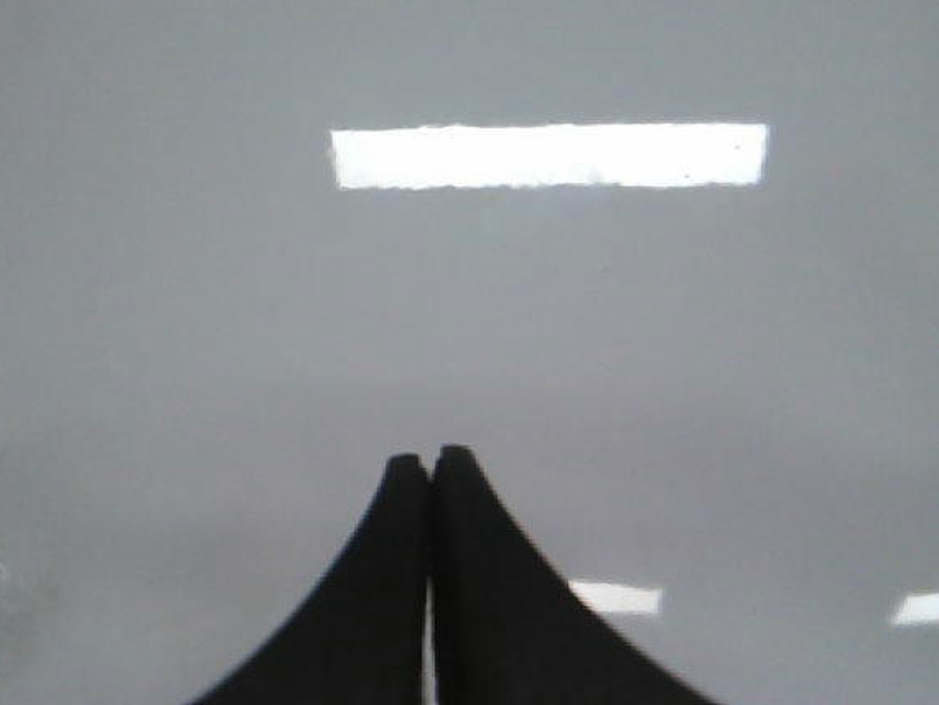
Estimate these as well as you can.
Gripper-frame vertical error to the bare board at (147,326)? 0.074 meters down.
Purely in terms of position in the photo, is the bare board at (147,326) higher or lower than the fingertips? Higher.
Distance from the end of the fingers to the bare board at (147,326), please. 0.285 meters.
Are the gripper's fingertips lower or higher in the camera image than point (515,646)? Higher.
